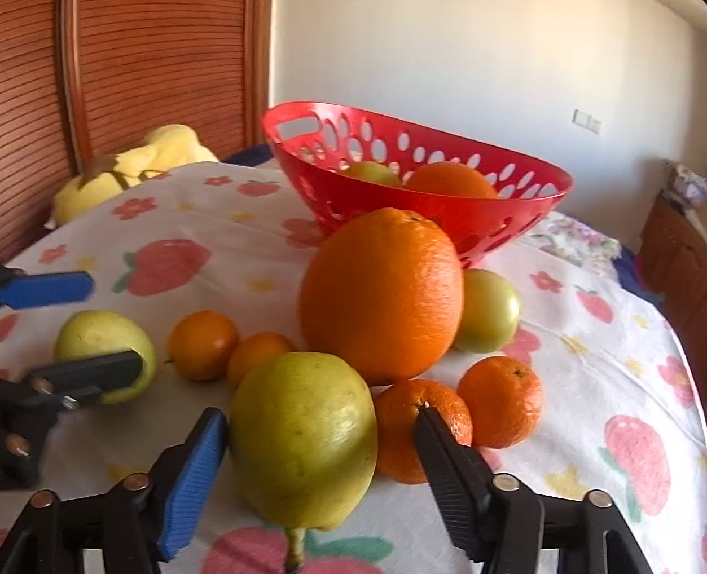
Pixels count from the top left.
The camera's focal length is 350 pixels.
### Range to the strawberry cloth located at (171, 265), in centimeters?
approximately 24.5cm

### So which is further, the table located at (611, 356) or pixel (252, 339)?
the table located at (611, 356)

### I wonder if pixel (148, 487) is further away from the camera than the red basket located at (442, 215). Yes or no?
no

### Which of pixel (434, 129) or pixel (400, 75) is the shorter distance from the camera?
pixel (434, 129)

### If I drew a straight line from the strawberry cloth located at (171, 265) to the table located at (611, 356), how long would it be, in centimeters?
approximately 36.4cm

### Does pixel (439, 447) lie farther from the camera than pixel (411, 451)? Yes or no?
no

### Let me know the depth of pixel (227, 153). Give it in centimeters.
approximately 114.0cm

